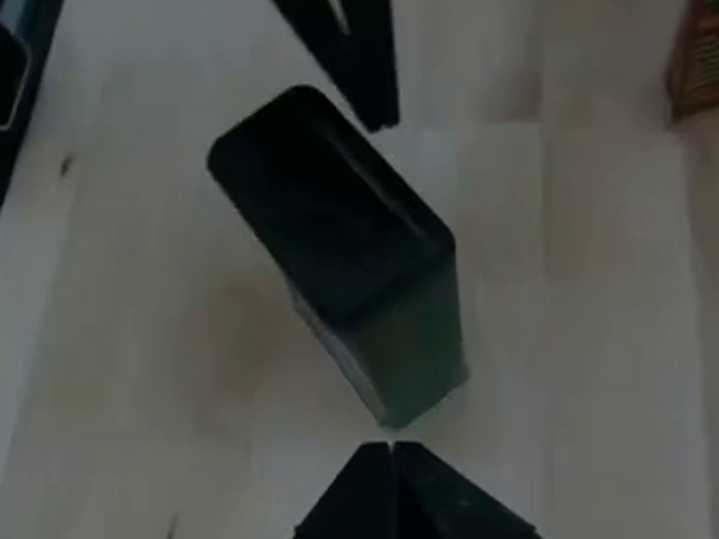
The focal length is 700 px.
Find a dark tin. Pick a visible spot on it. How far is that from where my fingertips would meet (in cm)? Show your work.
Where the fingertips would meet: pixel (394, 472), depth ≈ 10.9 cm
Dark tin: pixel (349, 244), depth ≈ 14.1 cm
Forward = object depth - fingertip depth = 14.1 - 10.9 = 3.2 cm
Right of the fingertips ≈ -0.6 cm
Down from the fingertips ≈ -4.1 cm
Distance = sqrt(forward^2 + right^2 + down^2) = sqrt(3.2^2 + (-0.6)^2 + (-4.1)^2) = 5.2 cm
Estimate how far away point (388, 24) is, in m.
0.164
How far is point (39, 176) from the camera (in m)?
0.273
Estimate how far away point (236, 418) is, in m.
0.219
